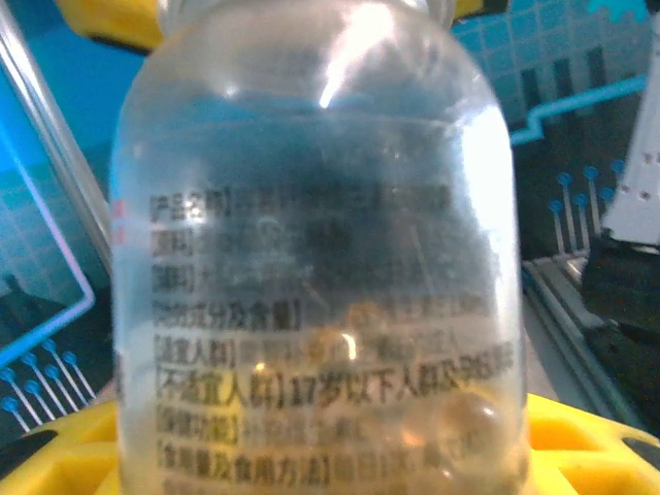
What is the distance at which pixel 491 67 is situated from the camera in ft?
1.884

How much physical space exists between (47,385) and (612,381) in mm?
766

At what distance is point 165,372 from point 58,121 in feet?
2.763

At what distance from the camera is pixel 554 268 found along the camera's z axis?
0.618 metres

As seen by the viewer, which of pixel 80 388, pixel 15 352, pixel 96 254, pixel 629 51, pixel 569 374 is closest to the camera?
pixel 569 374

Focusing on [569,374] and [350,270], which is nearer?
[350,270]

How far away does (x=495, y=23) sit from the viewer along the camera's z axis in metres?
0.552

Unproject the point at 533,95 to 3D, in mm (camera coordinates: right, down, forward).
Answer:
(295, -220, 577)

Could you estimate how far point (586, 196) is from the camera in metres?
0.607

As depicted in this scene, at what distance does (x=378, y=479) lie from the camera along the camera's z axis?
0.046 m

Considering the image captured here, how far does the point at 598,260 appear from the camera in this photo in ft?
1.077

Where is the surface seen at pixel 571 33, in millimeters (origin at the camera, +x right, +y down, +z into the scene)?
(331, -292, 543)

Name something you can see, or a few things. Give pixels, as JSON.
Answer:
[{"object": "clear bottle", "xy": [309, 258]}]

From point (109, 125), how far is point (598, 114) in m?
0.790

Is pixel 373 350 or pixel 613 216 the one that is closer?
pixel 373 350

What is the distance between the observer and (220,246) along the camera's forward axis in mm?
48

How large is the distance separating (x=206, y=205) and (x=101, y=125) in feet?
2.625

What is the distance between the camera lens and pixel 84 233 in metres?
0.749
